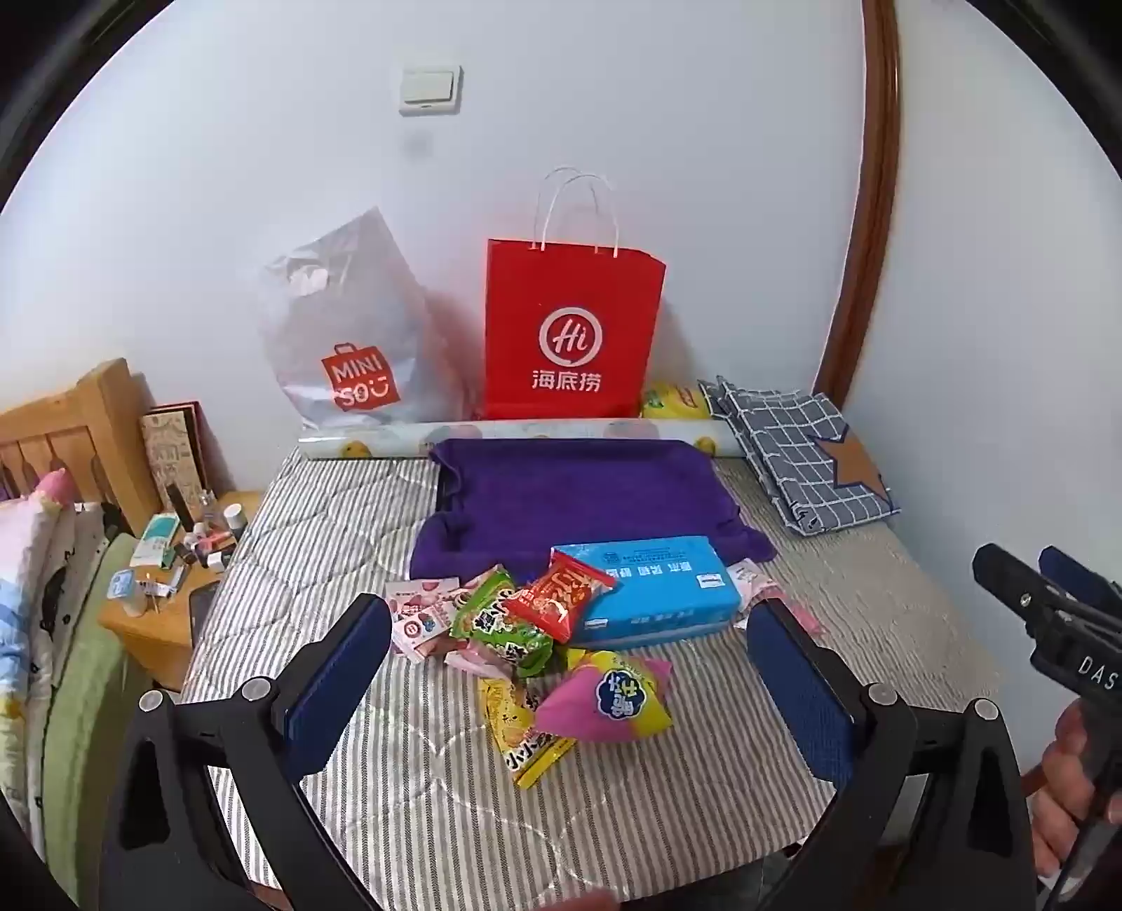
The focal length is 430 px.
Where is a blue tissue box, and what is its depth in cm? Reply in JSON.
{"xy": [675, 589], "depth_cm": 34.7}
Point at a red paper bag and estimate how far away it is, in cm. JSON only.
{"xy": [570, 311], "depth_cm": 53.7}
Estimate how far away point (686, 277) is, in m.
0.651
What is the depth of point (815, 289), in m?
0.689
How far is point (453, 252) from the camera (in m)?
0.571
